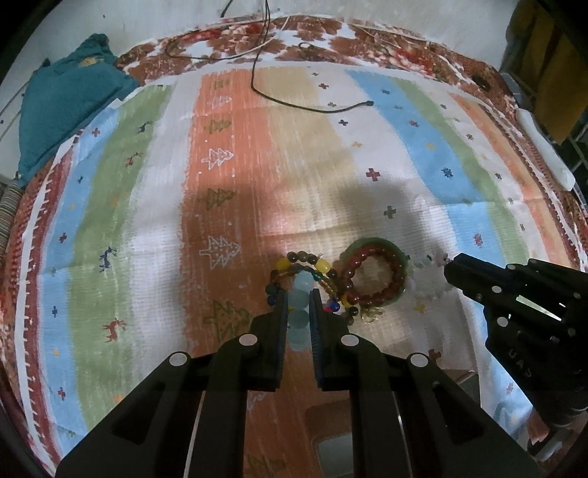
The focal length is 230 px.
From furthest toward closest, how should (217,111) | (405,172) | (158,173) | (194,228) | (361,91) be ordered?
(361,91) > (217,111) > (405,172) > (158,173) > (194,228)

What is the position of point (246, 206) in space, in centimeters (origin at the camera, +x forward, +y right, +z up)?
(23.4, -5.5, 3.9)

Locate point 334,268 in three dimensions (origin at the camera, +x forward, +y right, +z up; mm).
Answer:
(216, 35, -25)

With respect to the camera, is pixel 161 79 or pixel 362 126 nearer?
pixel 362 126

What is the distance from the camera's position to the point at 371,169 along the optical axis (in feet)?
0.88

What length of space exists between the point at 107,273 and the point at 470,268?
335 millimetres

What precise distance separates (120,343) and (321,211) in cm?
25.9

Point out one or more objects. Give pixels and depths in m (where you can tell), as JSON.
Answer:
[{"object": "black cable", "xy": [291, 105]}, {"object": "green bangle", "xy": [399, 254]}, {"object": "pale blue bead bracelet", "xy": [300, 313]}, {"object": "multicoloured bead strand", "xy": [312, 268]}, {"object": "striped cloth", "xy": [257, 166], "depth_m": 0.259}, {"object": "dark red bead bracelet", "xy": [371, 276]}]

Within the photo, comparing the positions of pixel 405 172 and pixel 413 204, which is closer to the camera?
pixel 413 204

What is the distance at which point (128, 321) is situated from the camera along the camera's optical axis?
0.17 metres

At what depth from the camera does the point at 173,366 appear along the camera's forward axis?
0.06 metres

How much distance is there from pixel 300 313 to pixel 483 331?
24.2cm

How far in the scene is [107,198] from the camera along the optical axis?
22.4 cm

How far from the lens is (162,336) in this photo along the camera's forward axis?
169mm

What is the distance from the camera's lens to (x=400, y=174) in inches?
10.66

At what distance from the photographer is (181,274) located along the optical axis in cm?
19.6

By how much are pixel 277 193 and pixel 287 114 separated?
0.15 m

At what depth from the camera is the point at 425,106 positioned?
37.6 cm
